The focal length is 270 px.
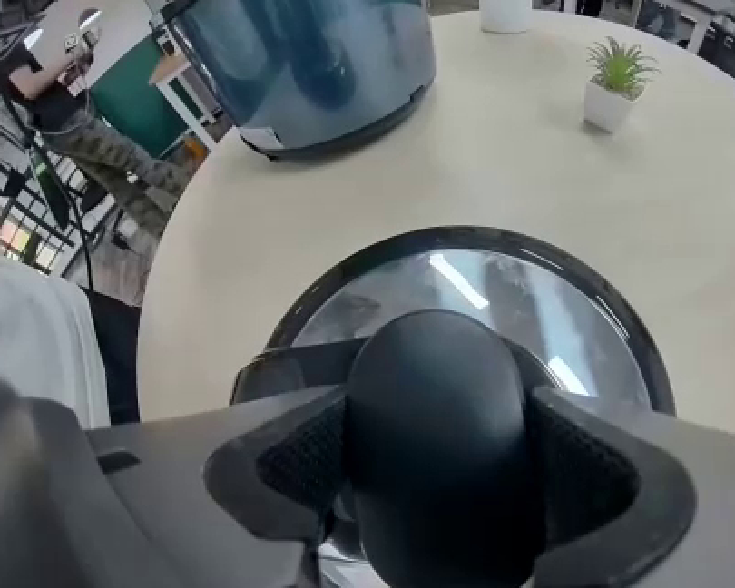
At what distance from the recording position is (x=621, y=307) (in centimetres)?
10.0

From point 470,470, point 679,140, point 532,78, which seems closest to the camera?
point 470,470

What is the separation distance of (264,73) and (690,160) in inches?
15.58

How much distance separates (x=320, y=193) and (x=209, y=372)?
0.18m

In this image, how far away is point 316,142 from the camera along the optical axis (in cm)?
24.2

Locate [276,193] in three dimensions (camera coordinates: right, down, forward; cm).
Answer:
(-9.6, -10.0, 27.3)

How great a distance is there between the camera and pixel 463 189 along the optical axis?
193mm

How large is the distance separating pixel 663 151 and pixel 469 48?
0.31 meters

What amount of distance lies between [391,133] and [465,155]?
0.286 ft

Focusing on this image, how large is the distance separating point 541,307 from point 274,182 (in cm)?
27.9

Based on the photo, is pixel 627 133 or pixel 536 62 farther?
pixel 536 62

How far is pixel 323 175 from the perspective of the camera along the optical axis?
0.26 m

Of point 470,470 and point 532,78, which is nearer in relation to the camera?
point 470,470

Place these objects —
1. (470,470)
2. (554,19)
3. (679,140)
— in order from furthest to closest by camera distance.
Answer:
(554,19), (679,140), (470,470)

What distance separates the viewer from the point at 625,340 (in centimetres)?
9.9

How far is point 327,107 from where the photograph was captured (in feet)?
0.70

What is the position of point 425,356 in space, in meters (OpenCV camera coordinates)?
(0.019, 0.022, 0.093)

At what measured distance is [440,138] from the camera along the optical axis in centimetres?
22.4

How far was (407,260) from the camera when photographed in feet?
0.47

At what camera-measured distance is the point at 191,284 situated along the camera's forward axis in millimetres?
274

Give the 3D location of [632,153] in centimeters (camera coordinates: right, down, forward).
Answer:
(22.6, -12.1, 14.6)

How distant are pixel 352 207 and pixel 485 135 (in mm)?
140

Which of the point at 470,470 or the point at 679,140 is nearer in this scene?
the point at 470,470
